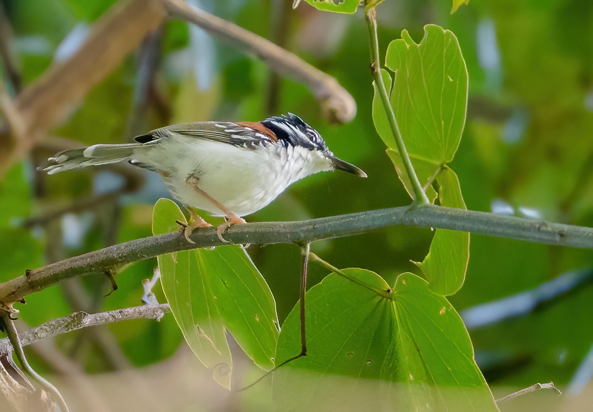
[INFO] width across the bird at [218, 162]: 4 centimetres
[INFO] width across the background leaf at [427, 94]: 3 centimetres
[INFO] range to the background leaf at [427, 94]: 28 centimetres
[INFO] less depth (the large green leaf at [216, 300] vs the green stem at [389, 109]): the green stem
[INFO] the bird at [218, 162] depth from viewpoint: 30 centimetres
